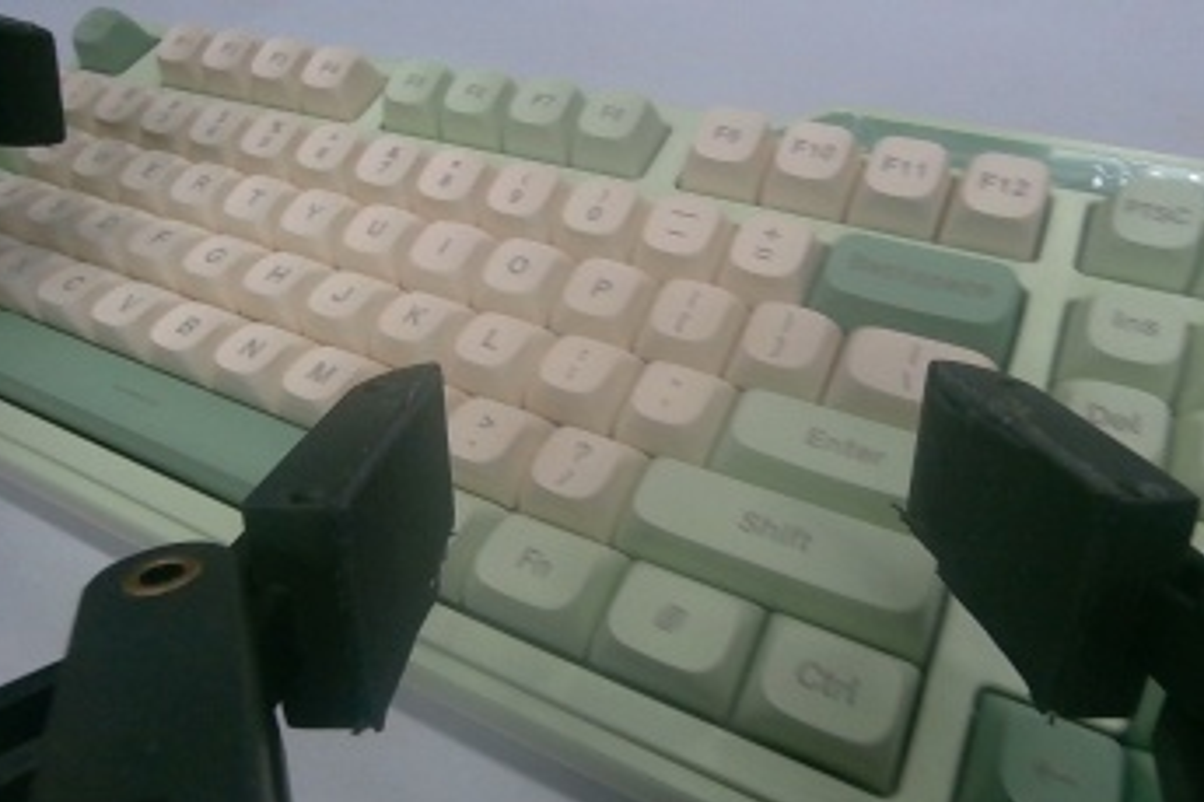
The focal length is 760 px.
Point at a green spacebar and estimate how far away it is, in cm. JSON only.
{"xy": [180, 429], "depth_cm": 14.5}
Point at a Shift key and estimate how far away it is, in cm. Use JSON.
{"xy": [834, 569], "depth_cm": 11.3}
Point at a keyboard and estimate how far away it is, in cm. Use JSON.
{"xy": [684, 285], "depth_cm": 14.8}
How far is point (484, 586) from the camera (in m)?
0.119
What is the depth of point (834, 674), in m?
0.105
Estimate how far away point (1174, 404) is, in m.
0.125
